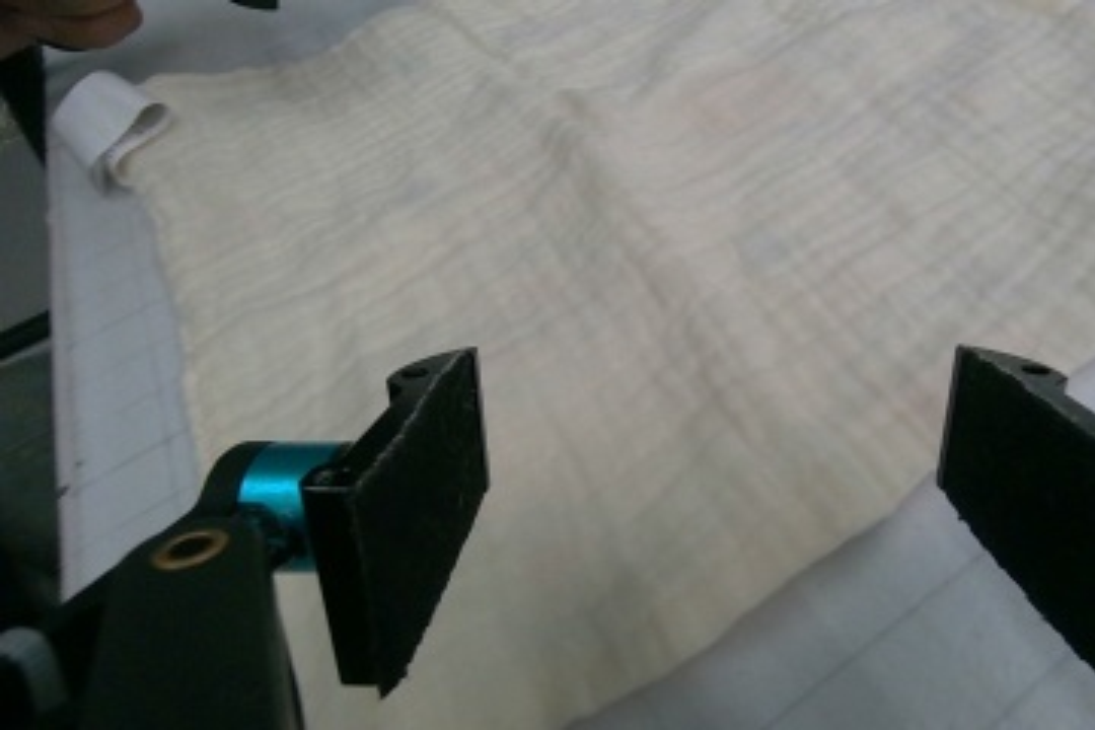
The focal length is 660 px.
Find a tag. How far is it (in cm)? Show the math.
Pixel: (117, 117)
Endpoints: (76, 157), (135, 87)
Span in pixels = √((135 − 76)² + (157 − 87)²) = 92 px
Real span ≈ 3.7 cm
Distance from the camera = focal length × real span / span in pixels = 660 × 3.7 / 92 = 26.5 cm
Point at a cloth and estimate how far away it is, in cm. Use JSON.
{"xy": [716, 196], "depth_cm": 18.9}
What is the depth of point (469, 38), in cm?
27.2
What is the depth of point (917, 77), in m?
0.21
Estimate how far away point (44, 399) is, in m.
0.28
